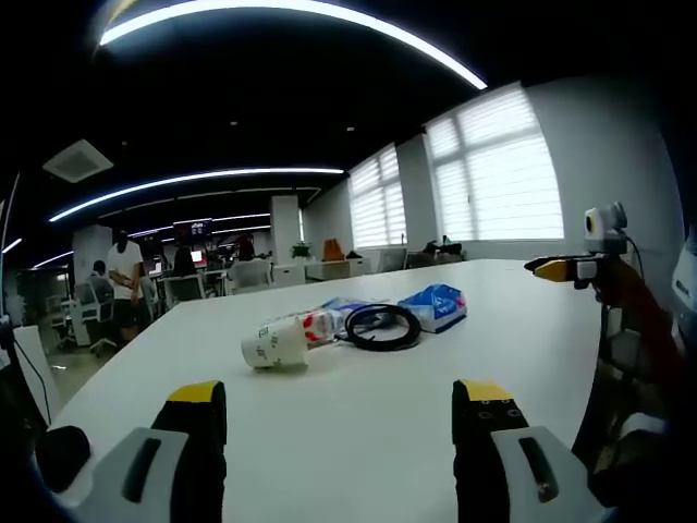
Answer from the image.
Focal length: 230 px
Q1. Give the depth of point (436, 281) relative to the camera.
A1. ~0.91 m

Q2. Tell me how far it is between point (468, 364) and point (492, 145).
A2. ~2.98 m

Q3. Is distance camera to point (455, 235) smaller than 5.8 m?
A3. yes

Q4. Report the depth value at point (214, 362).
A4. ~0.32 m

Q5. Out of point (468, 364) and point (404, 182), which is closer in?
A5. point (468, 364)

